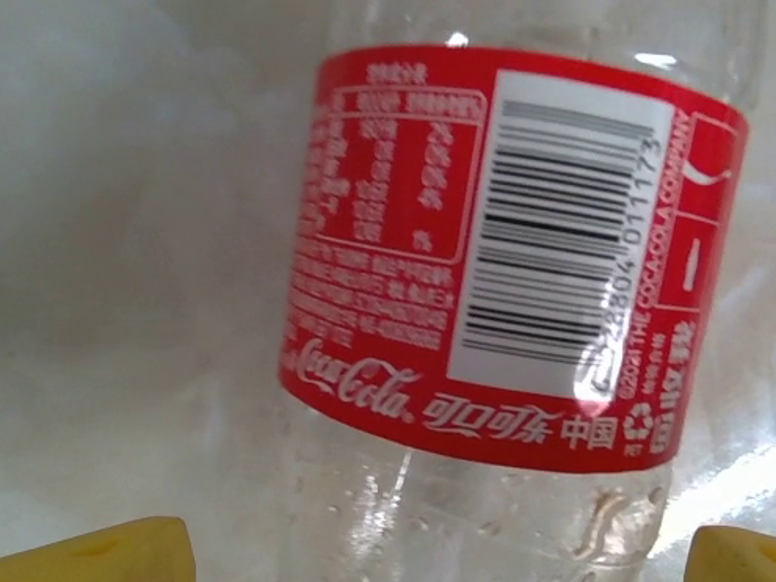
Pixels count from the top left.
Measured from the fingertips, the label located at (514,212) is 0.055 meters away.
